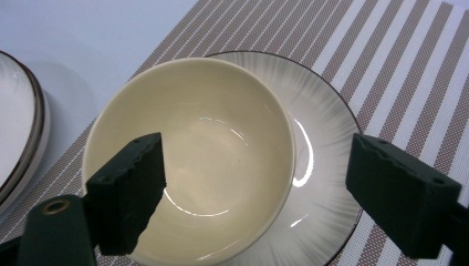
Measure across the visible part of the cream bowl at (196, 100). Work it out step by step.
Physical size ≈ 12.0 cm
Opposite edges: (139, 74), (248, 247)
Size in pixels = √((248 - 139)² + (247 - 74)²) = 204 px
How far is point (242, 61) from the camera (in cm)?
21.0
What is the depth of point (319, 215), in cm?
17.4
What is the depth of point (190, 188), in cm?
19.7
